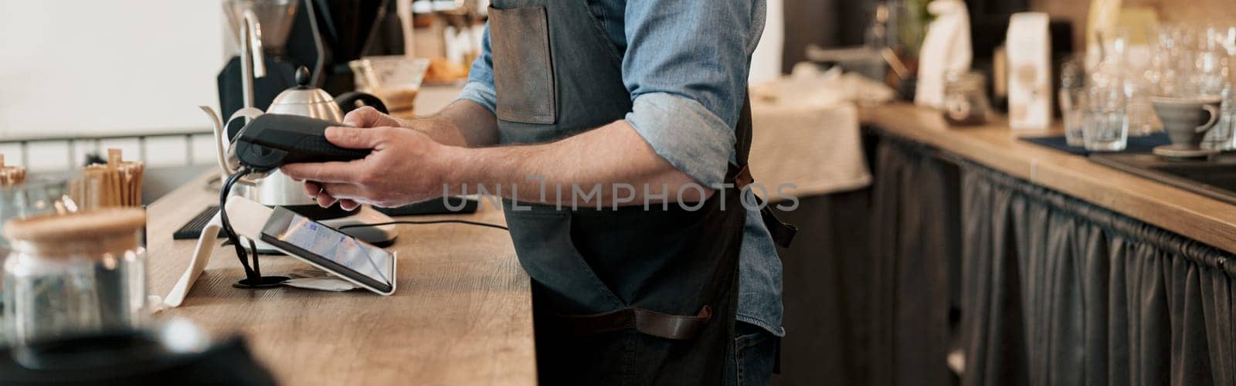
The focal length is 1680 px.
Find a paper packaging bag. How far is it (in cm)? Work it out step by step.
Location: (1030, 72)
Edges: (1029, 12), (1030, 129)
Apparent size = √((1030 - 1029)² + (129 - 12)²) = 117 px
Actual size ≈ 20.5 cm
Distance = focal length · actual size / apparent size = 1680 · 20.5 / 117 = 294.4 cm
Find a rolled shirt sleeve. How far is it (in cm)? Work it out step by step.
Location: (685, 135)
Edges: (636, 98), (726, 167)
Apparent size = √((726 - 636)² + (167 - 98)²) = 113 px
Actual size ≈ 11.2 cm
Distance = focal length · actual size / apparent size = 1680 · 11.2 / 113 = 166.5 cm
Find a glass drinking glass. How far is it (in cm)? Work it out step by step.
Location: (1073, 98)
Edges: (1072, 145), (1073, 55)
Apparent size = √((1073 - 1072)² + (145 - 55)²) = 90 px
Actual size ≈ 14.4 cm
Distance = focal length · actual size / apparent size = 1680 · 14.4 / 90 = 268.8 cm
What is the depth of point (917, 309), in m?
3.21
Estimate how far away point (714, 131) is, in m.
1.67
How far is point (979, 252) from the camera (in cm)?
281.3
